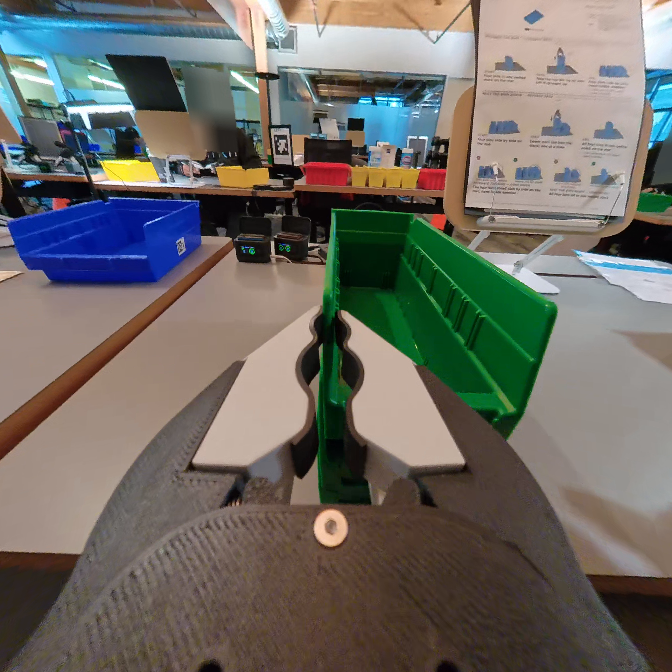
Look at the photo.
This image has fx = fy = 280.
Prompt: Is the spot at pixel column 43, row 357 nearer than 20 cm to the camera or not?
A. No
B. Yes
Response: A.

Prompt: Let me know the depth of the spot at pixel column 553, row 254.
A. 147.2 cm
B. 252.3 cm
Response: B.

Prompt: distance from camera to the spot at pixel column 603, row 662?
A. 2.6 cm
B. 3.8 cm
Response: B.

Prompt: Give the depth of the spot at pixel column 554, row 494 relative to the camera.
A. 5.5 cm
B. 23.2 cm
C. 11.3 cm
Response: B.

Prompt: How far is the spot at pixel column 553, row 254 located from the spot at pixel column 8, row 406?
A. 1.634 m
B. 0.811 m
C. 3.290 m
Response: C.

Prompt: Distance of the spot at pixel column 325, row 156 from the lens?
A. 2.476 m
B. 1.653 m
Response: A.

